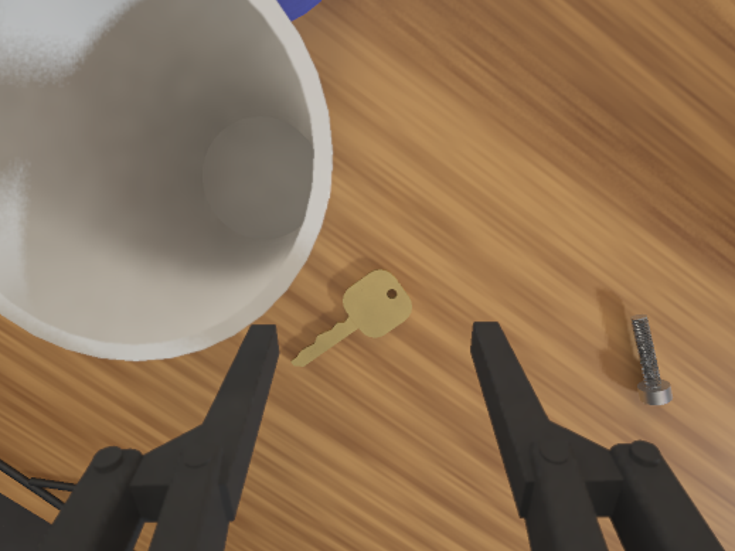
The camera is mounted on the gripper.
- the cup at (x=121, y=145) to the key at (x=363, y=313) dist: 99 millimeters
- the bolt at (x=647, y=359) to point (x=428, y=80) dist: 133 millimeters
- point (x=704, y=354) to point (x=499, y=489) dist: 98 millimeters
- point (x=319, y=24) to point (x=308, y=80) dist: 115 millimeters
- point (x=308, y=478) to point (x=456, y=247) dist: 114 millimeters
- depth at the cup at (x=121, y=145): 135 millimeters
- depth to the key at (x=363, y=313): 191 millimeters
